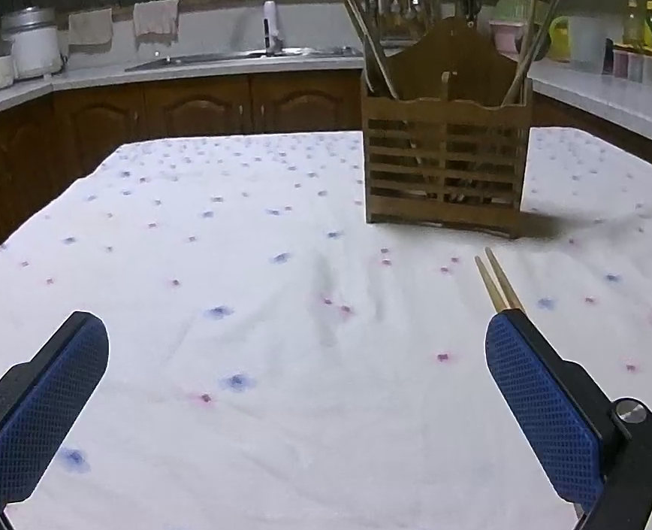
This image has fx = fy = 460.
(1) Tell me the distance between the point at x=12, y=213 and the point at x=353, y=52. (in cm) A rough figure will do.
Solution: 131 centimeters
(2) Along the viewing direction, how far away is the point at x=353, y=52 (cm)? A rough figure will do.
Solution: It's about 158 centimeters away.
(3) Is the point at x=499, y=1 nearer to the camera than the point at x=16, y=102, or the other way round?
Solution: The point at x=16, y=102, by the look of it.
(4) Give me the direct distance from the point at x=16, y=102 to the point at x=288, y=4. (in cm) A rough figure will do.
Solution: Roughly 114 centimeters in a straight line.
